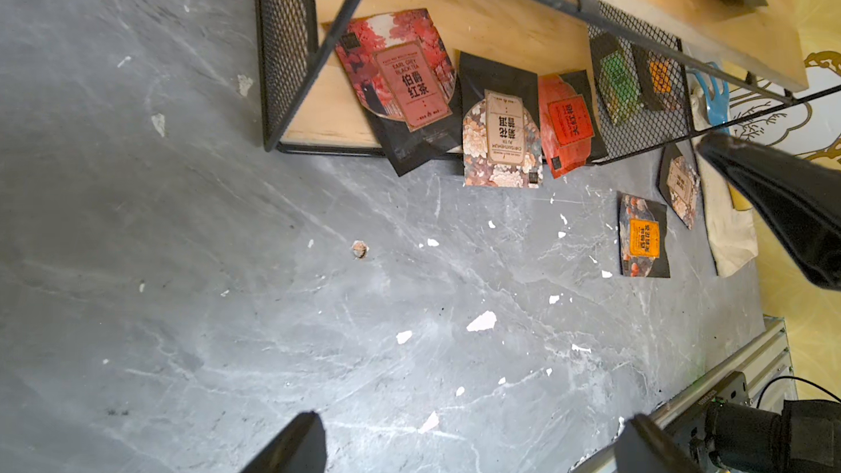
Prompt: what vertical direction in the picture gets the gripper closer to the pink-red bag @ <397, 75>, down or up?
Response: up

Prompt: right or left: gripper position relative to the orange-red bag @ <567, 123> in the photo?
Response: left

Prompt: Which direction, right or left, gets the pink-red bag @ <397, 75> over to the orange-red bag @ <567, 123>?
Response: right

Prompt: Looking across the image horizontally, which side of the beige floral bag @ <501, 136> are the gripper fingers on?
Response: left

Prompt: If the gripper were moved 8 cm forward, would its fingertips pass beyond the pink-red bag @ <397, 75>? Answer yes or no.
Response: no

